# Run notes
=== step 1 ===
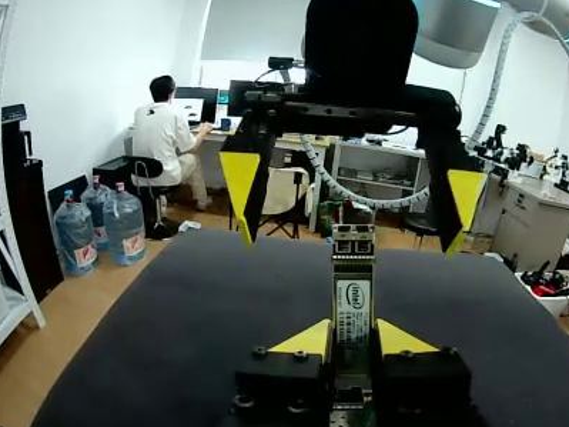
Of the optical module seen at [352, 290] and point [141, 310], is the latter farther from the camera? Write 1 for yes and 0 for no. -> 1
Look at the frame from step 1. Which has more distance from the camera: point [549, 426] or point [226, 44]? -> point [226, 44]
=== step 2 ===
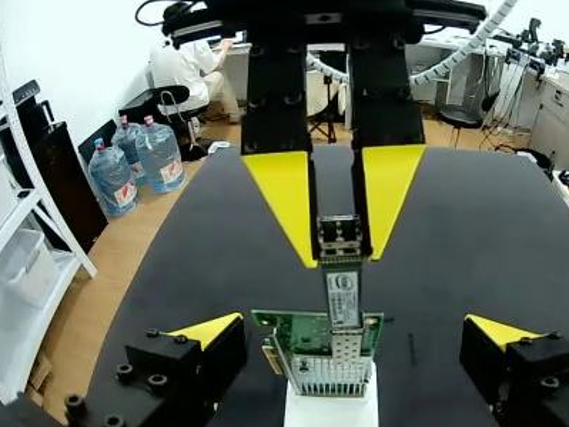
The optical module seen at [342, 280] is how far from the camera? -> 115 mm
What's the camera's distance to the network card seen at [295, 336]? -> 156 mm
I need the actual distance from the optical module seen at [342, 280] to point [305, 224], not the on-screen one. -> 28 mm
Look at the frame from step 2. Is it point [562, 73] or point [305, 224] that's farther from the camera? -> point [562, 73]
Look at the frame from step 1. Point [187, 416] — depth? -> 227 mm
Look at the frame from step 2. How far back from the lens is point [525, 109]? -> 1815 mm
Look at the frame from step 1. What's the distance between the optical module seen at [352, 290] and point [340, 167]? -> 2730 mm
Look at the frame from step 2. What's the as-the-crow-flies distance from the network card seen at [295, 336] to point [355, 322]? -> 41 mm
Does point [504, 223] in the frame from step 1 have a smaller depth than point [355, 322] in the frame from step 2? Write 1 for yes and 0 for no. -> 0
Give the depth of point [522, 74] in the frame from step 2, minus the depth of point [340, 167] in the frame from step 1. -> -1181 mm
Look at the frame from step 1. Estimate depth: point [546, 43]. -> 1921 mm
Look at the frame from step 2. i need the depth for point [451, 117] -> 1583 mm
